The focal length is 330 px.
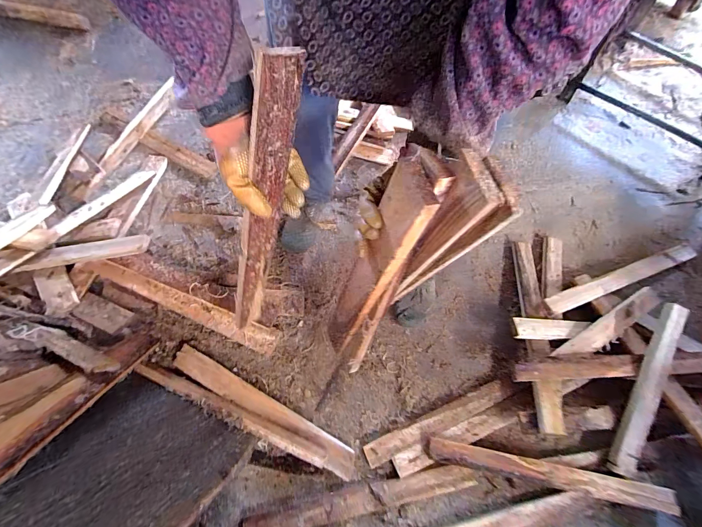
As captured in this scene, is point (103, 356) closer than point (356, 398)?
Yes

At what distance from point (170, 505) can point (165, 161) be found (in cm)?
94.5

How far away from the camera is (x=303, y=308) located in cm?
84.9

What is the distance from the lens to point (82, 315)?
0.770 meters

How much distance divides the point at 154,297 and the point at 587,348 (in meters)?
1.042

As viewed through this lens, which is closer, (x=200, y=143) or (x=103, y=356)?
(x=103, y=356)

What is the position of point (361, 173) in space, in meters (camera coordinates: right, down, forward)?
(0.032, -0.286, 1.036)

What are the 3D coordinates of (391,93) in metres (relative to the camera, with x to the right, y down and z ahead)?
(0.060, -0.253, 0.485)

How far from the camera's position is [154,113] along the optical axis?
3.517 ft

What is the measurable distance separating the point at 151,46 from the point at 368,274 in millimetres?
1509

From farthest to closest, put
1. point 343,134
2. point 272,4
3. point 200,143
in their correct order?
point 200,143, point 343,134, point 272,4

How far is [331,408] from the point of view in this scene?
0.777 meters

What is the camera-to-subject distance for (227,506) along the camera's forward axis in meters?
0.720

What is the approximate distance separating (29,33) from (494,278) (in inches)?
79.59

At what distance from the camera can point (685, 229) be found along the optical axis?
105.0 centimetres

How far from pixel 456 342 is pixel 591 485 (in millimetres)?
396

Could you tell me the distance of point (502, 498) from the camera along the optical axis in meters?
0.711

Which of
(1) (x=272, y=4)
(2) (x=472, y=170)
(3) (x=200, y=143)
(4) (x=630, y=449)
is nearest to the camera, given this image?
(2) (x=472, y=170)

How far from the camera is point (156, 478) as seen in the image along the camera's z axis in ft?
1.592

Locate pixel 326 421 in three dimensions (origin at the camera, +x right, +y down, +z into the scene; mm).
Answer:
(-57, 373, 769)

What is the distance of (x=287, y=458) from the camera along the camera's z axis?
728 millimetres

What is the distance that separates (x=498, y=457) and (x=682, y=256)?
2.774ft

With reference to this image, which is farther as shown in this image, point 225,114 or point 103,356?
point 103,356
